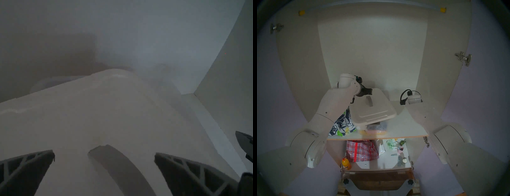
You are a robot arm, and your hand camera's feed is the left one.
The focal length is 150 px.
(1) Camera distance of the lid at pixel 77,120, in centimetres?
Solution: It's 22.3 centimetres away.
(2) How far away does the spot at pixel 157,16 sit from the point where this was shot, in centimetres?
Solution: I'd estimate 40.8 centimetres.
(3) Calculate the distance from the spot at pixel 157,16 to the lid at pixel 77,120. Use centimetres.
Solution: Roughly 34.5 centimetres in a straight line.
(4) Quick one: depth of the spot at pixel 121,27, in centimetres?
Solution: Roughly 39.5 centimetres from the viewpoint.
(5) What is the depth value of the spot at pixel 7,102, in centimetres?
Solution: It's 20.5 centimetres away.
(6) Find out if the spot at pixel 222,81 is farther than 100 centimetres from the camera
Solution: no
